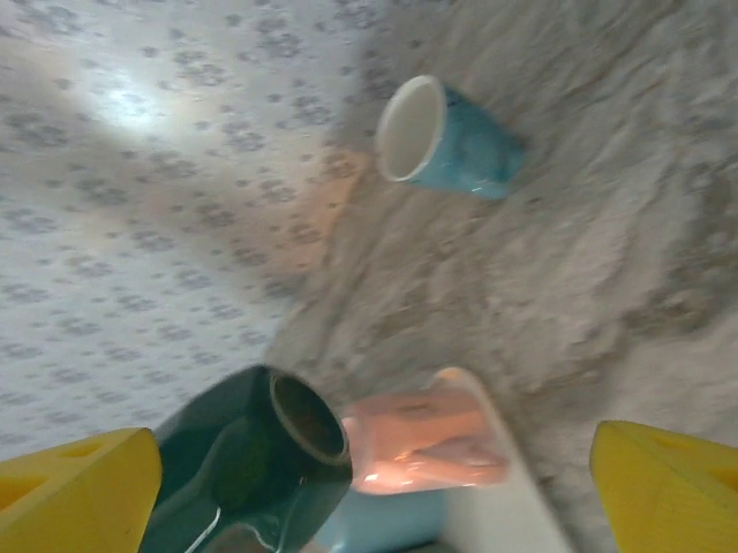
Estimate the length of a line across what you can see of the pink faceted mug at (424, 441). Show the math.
Actual size ≈ 7.4 cm
Edges: (417, 392), (431, 489)
Size in pixels = √((431 − 417)² + (489 − 392)²) = 98 px
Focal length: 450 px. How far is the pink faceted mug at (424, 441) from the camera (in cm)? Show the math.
Distance from the camera = focal length × actual size ÷ size in pixels = 450 × 7.4 ÷ 98 = 34.0 cm
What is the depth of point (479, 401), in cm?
38.3
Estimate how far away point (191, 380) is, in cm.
80.4
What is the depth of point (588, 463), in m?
0.305
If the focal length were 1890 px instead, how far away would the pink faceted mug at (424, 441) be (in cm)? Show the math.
Distance from the camera = focal length × actual size ÷ size in pixels = 1890 × 7.4 ÷ 98 = 142.7 cm
